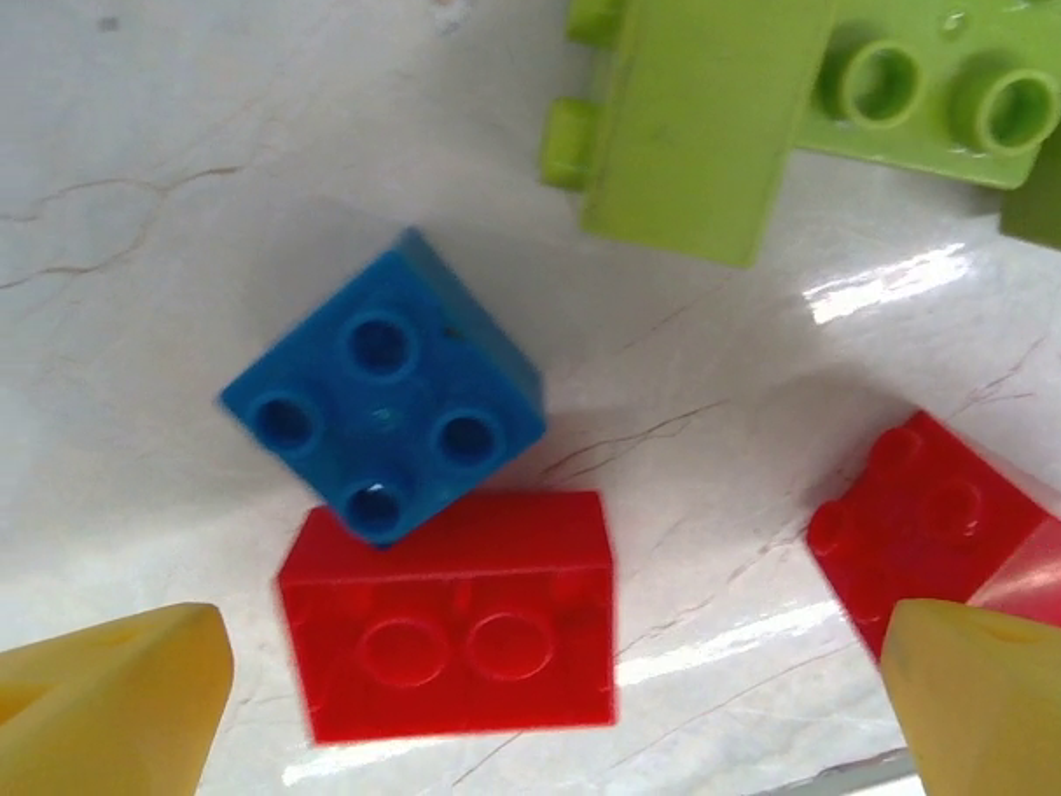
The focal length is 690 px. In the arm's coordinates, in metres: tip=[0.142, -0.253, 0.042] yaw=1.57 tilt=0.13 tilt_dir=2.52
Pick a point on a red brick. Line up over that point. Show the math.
Red brick: at (453, 613)
Spot straight below the gripper: (552, 615)
Gap right in the image ≈ -0.014 m
Gap up in the image ≈ 0.000 m
Image right, in the arm's axes = (cos(yaw), sin(yaw)) = (cos(1.57), sin(1.57)) = (0.001, 1.000)
Image up, in the arm's axes = (-sin(yaw), cos(yaw)) = (-1.000, 0.001)
Move = gap right * image right + gap up * image up = -0.014 * (0.001, 1.000) + 0.000 * (-1.000, 0.001) = (0.000, -0.014) m
Goal = tip + move = (0.142, -0.253) + (0.000, -0.014) = (0.142, -0.267) m
Distance to move = sqrt(0.000^2 + (-0.014)^2) = 0.014 m
Lined up to begin with (within 0.02 m)? 0.014 < 0.02, so yes
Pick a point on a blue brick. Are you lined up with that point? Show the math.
Blue brick: at (385, 385)
Spot straight below the gripper: (552, 615)
Gap right in the image ≈ -0.021 m
Gap up in the image ≈ 0.034 m
Image right, in the arm's axes = (cos(yaw), sin(yaw)) = (cos(1.57), sin(1.57)) = (0.001, 1.000)
Image up, in the arm's axes = (-sin(yaw), cos(yaw)) = (-1.000, 0.001)
Move = gap right * image right + gap up * image up = -0.021 * (0.001, 1.000) + 0.034 * (-1.000, 0.001) = (-0.034, -0.021) m
Goal = tip + move = (0.142, -0.253) + (-0.034, -0.021) = (0.108, -0.274) m
Distance to move = sqrt((-0.034)^2 + (-0.021)^2) = 0.040 m
Lined up (within 0.02 m)? 0.040 >= 0.02, so no
